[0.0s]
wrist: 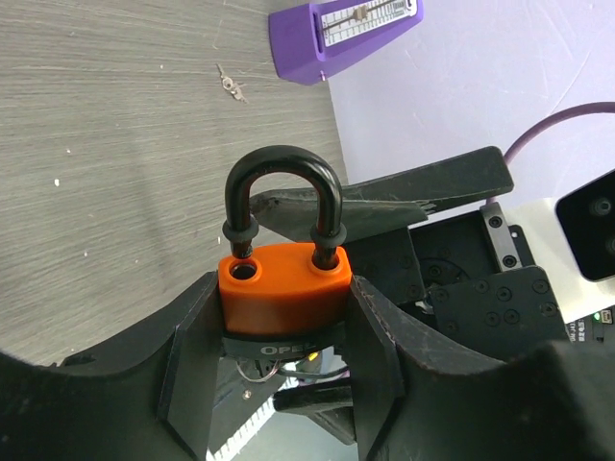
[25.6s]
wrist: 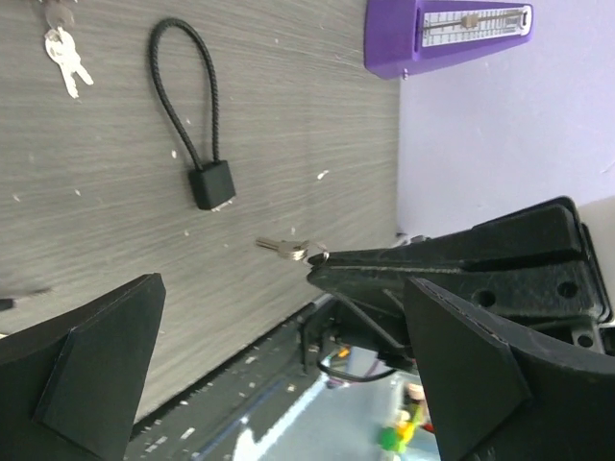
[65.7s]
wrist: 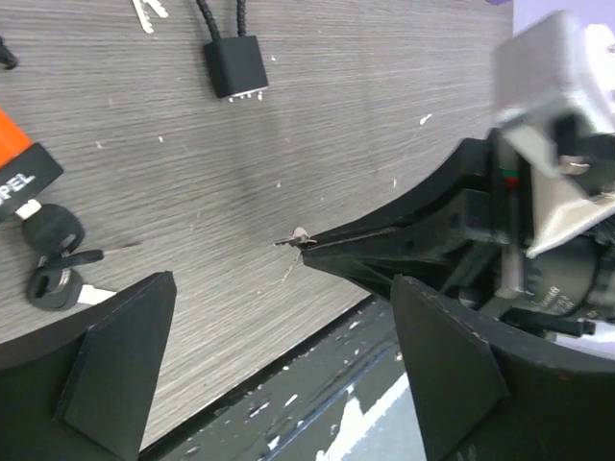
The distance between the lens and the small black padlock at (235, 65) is 240 millimeters.
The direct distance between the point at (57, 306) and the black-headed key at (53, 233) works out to 39 millimeters.
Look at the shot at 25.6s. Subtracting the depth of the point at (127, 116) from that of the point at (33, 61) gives -54 millimeters.
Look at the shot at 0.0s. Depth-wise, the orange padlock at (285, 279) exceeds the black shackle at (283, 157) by 25 millimeters.
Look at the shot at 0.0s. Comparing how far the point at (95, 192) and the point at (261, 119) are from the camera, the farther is the point at (261, 119).
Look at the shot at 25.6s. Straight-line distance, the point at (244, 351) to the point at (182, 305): 113 millimeters.
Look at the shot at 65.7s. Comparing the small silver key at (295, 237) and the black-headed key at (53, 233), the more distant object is the small silver key.
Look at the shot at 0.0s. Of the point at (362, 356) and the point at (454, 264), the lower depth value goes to the point at (362, 356).
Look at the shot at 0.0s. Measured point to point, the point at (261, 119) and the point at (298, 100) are 110 millimeters apart.
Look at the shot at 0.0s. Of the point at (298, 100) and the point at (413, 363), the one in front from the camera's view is the point at (413, 363).
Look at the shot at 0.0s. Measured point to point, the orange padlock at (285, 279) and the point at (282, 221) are 44 millimeters apart.
